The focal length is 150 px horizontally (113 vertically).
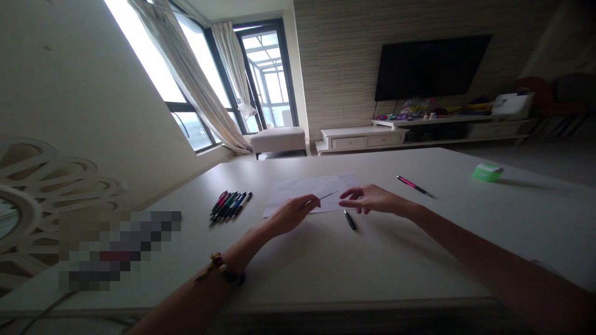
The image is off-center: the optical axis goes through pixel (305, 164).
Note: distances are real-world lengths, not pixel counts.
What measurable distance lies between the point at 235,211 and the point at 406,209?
38.8 cm

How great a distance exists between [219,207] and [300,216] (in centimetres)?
25.4

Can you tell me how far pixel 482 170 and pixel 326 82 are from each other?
1964 mm

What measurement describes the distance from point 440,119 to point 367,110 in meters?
0.83

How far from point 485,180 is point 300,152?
170.9 cm

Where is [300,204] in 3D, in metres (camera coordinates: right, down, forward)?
(-0.009, 0.106, 0.295)

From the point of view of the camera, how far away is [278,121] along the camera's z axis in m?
5.35

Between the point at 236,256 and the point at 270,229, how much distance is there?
67mm

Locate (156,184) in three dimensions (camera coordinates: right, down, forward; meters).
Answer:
(-1.111, 0.194, 1.100)

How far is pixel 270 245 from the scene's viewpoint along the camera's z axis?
259 millimetres

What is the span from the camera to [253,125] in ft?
12.58

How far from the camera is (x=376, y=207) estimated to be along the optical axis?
272mm

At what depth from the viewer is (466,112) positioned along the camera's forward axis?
1901mm

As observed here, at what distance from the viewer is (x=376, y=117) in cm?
204.1

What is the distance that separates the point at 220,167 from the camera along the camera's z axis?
224.8 cm

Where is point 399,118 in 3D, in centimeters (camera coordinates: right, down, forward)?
(114.1, -75.3, 179.0)

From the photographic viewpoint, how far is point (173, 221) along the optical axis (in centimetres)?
38.1

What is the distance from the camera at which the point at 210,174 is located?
7.176ft
